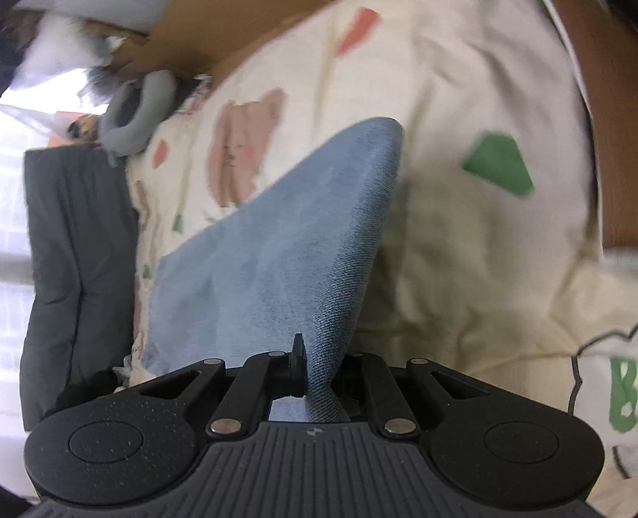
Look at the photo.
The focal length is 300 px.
**Question:** dist point (515, 360) to point (550, 122)? Answer in inches. Number only.
**Answer:** 6.0

**Question:** dist point (507, 119) to point (501, 342)? Answer in inches. Number only.
**Answer:** 5.7

**Question:** dist point (257, 191) to point (335, 106)? Answer in inches. Number only.
**Answer:** 5.5

**Question:** Can you tell how far point (257, 191) is from the camera? Answer in inches. Number only.
**Answer:** 13.8

**Question:** Which object has the greater depth, point (401, 260) or point (335, 106)?
**Answer:** point (335, 106)

